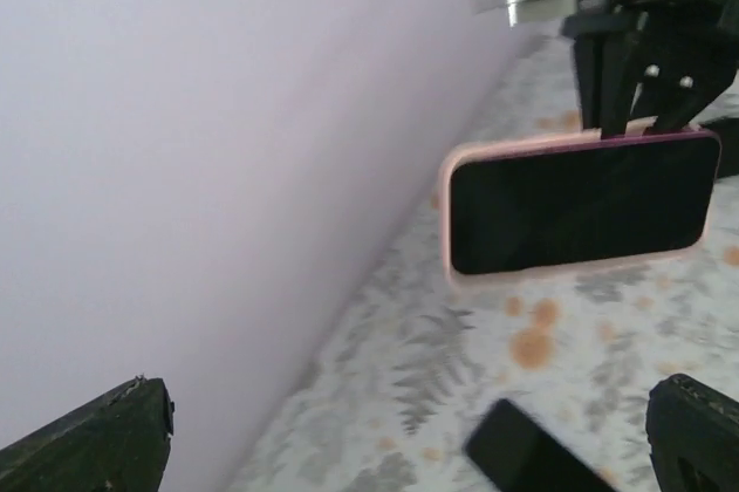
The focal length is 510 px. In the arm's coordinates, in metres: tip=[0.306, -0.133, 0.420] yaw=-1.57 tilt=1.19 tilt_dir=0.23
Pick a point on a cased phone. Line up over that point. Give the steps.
Cased phone: pixel (581, 202)
Spot straight below the gripper: below the image
Error right in the image: about 0.027 m
Error up in the image: about 0.139 m
Image right, in the arm's axes = (cos(yaw), sin(yaw)) = (cos(-1.57), sin(-1.57)) = (0.001, -1.000)
Image up, in the arm's axes = (-sin(yaw), cos(yaw)) = (1.000, 0.001)
Move = error right * image right + error up * image up = 0.027 * (0.001, -1.000) + 0.139 * (1.000, 0.001) = (0.139, -0.027) m
Target = tip + move = (0.306, -0.133) + (0.139, -0.027) = (0.445, -0.160) m
Length of the move = sqrt(0.139^2 + (-0.027)^2) = 0.142 m
Lined up already (within 0.02 m)? 0.142 >= 0.02, so no
